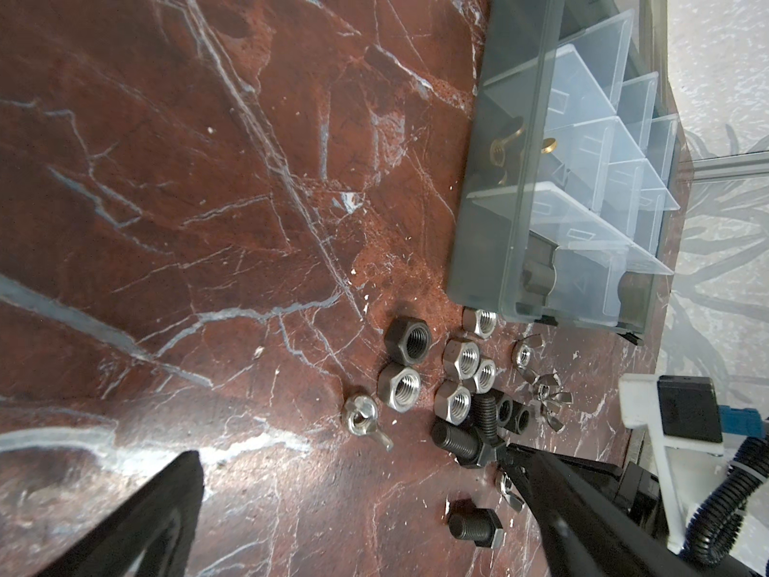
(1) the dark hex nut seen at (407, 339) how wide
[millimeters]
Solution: Approximately 27 millimeters
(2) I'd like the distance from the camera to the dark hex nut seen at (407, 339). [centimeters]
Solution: Approximately 18.8 centimeters
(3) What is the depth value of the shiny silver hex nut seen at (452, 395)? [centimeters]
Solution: Approximately 21.2 centimeters
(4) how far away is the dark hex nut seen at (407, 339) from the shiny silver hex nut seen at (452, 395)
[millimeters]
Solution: Approximately 55 millimeters
